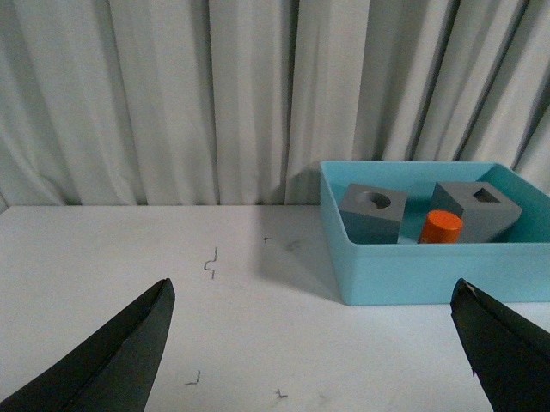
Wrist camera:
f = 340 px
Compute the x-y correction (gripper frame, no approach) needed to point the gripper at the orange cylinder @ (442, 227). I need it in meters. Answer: The alignment correction needed for the orange cylinder @ (442, 227) in the gripper's frame is 0.212 m to the right and 0.175 m down.
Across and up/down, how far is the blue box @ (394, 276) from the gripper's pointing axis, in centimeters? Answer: To line the gripper up with the blue box @ (394, 276) in its own frame, it should move 13.2 cm to the right and 19.9 cm down.
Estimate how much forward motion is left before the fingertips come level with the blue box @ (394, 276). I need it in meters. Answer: About 0.232 m along the axis.
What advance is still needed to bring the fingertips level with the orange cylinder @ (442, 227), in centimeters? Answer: 30.1 cm forward.
